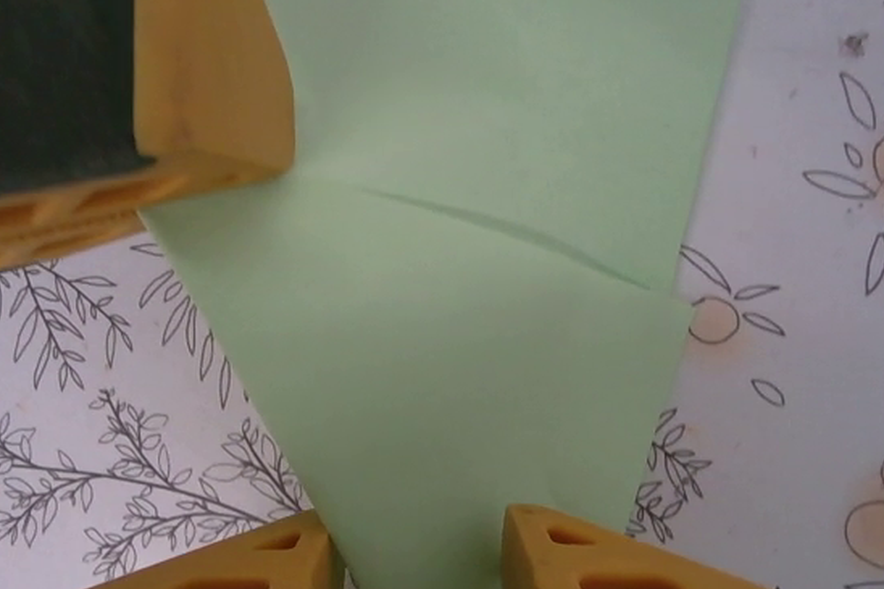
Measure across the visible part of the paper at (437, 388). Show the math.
Real size ≈ 6.4 cm
Edges: (297, 469), (625, 282)
Size in the image = √((625 − 297)² + (469 − 282)²) = 378 px
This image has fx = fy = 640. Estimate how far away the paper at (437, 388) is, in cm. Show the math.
Distance from the camera = focal length × real size / size in the image = 640 × 6.4 / 378 = 10.8 cm
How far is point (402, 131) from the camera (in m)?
0.11
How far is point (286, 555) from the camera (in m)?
0.08
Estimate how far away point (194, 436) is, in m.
0.11
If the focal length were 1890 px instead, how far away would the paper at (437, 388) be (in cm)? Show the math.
Distance from the camera = focal length × real size / size in the image = 1890 × 6.4 / 378 = 32.0 cm
